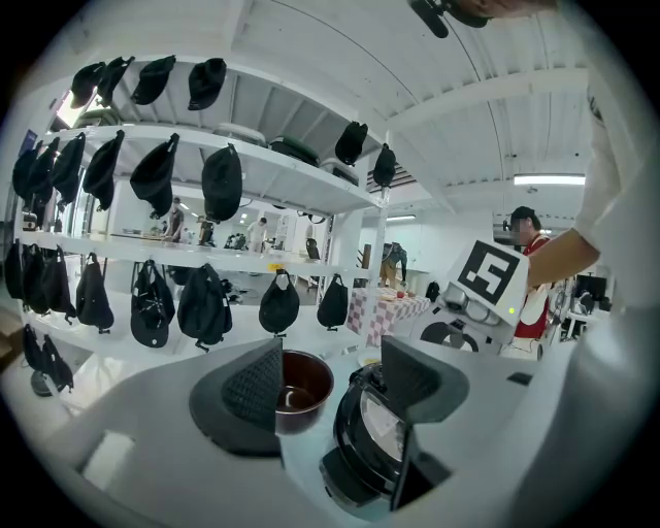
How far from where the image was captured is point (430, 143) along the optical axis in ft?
5.529

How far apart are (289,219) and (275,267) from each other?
4.522m

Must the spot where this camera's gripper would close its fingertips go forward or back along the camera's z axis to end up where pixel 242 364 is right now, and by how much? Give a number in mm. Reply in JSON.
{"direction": "back", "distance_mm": 56}

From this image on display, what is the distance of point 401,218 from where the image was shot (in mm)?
4330

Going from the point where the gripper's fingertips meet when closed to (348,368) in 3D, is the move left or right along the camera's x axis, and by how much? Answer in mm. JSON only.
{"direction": "right", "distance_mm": 57}

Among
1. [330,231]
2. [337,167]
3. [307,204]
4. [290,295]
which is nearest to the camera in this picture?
[290,295]

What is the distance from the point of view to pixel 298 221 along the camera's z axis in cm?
463.2

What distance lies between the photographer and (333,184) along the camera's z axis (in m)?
0.663

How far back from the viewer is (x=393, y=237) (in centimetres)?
461.0

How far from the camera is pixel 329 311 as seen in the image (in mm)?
681

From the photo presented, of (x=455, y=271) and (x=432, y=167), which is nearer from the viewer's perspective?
(x=455, y=271)

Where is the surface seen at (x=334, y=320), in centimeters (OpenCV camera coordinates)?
(1.4, 26.4, 69.1)

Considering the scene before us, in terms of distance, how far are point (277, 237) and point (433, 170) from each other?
4.461m

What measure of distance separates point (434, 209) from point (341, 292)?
4458 mm

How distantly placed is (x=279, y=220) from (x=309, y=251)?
2702mm

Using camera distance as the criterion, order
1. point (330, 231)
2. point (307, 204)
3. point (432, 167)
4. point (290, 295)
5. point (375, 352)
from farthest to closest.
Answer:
point (432, 167)
point (330, 231)
point (307, 204)
point (375, 352)
point (290, 295)

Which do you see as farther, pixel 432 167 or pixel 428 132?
pixel 432 167

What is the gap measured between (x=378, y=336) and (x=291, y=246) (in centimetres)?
390.0

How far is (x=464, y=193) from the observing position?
7.664 ft

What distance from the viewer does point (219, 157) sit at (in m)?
0.370

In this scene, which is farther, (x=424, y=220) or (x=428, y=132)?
(x=424, y=220)

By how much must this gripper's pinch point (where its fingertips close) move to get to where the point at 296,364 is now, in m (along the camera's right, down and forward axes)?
(-0.114, 0.255, 0.307)

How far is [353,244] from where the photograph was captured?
53.36 inches

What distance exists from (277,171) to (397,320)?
1.310 meters

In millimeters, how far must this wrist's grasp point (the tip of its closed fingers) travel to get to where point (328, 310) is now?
595

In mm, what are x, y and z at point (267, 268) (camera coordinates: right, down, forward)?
(-237, 21, 554)

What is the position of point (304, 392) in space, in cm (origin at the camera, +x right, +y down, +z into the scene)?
(-8.3, 40.2, 39.7)
